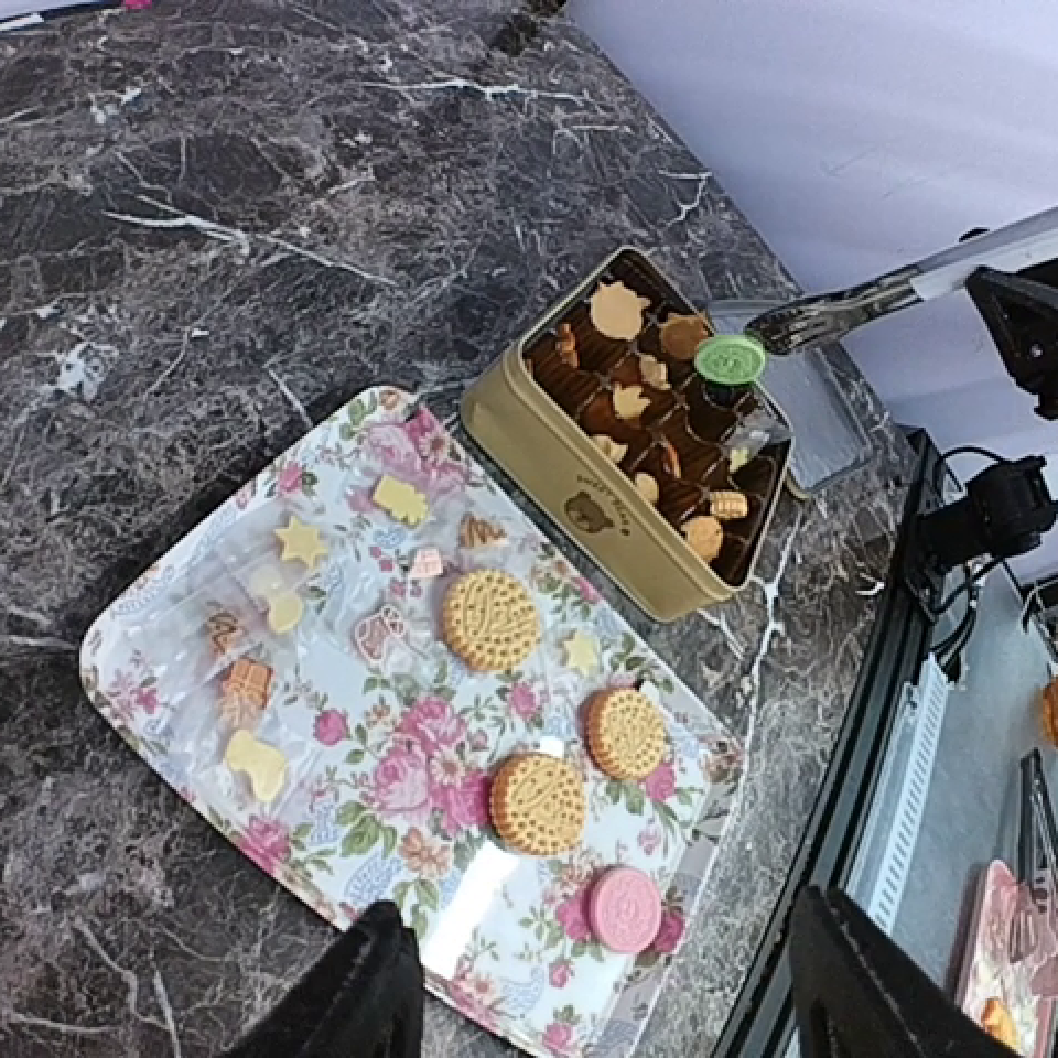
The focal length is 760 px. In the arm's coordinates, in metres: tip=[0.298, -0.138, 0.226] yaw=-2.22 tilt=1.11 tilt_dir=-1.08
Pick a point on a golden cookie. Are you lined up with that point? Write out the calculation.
Golden cookie: pixel (490, 616)
Where the gripper would land if it went straight down: (234, 909)
Error right in the image ≈ 0.095 m
Error up in the image ≈ 0.144 m
Image right, in the arm's axes = (cos(yaw), sin(yaw)) = (cos(-2.22), sin(-2.22)) = (-0.605, -0.797)
Image up, in the arm's axes = (-sin(yaw), cos(yaw)) = (0.797, -0.605)
Move = error right * image right + error up * image up = 0.095 * (-0.605, -0.797) + 0.144 * (0.797, -0.605) = (0.057, -0.163) m
Goal = tip + move = (0.298, -0.138) + (0.057, -0.163) = (0.355, -0.301) m
Distance to move = sqrt(0.057^2 + (-0.163)^2) = 0.173 m
Lined up (within 0.02 m)? 0.173 >= 0.02, so no
